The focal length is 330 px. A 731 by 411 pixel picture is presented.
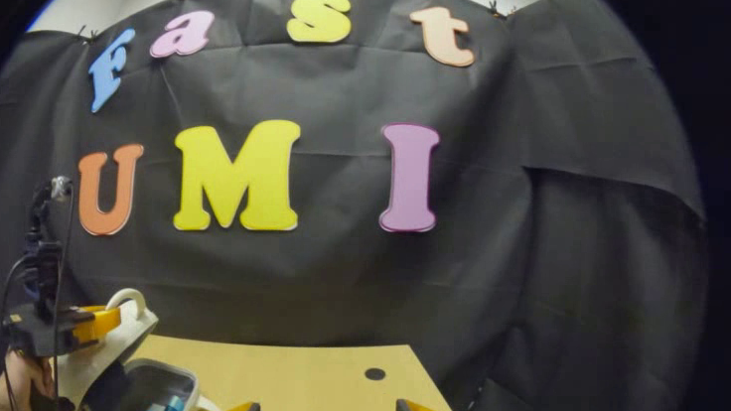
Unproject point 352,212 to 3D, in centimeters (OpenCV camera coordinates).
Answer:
(-3.5, 2.2, 82.4)

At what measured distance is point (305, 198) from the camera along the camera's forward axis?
819mm

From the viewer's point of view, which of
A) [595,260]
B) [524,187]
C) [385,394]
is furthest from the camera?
[524,187]

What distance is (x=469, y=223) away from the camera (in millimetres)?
925

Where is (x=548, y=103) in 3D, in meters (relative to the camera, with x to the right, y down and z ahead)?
(0.652, -0.448, 0.923)

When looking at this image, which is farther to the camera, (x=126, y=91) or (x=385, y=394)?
(x=126, y=91)

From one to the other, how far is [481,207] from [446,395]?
2.521ft

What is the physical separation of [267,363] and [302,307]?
206 mm

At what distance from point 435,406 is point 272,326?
1.683 ft

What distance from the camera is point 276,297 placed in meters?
0.796

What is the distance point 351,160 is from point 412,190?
0.190m

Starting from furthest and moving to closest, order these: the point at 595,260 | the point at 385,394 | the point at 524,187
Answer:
the point at 524,187
the point at 595,260
the point at 385,394

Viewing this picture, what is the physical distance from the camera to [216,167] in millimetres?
772

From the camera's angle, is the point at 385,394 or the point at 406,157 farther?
the point at 406,157

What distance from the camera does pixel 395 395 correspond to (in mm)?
595

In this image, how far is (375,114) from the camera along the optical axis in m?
0.862

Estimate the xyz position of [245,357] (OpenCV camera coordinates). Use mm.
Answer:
(-320, 456, 701)

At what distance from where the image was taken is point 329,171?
2.724ft

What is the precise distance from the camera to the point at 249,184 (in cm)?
78.7

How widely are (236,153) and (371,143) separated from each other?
0.364 m

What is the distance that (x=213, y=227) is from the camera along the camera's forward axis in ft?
2.524

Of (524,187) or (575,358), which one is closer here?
(575,358)

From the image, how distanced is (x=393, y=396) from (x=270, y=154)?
2.481 ft
